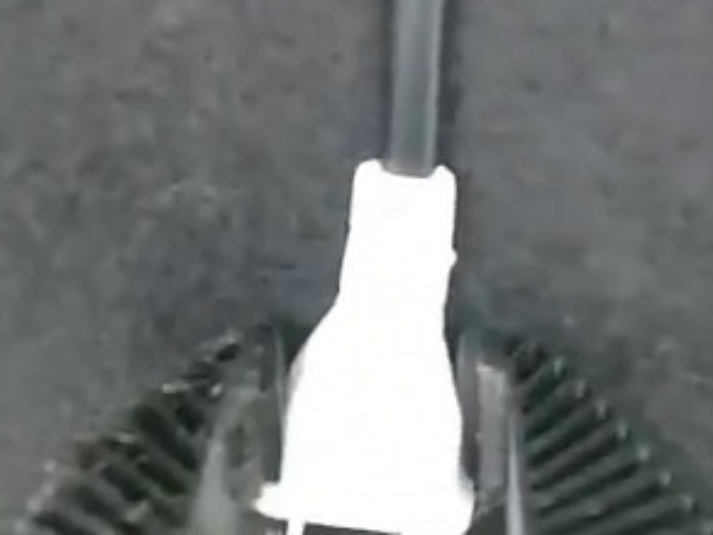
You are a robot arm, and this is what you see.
Can you tell if the point at (418, 321) is more than 20 cm away from the camera? Answer yes or no.

no

How far does the point at (28, 20) lie from the point of view of this shot?

9.9 cm

What depth does the camera see the point at (545, 401) at?

10.9 cm

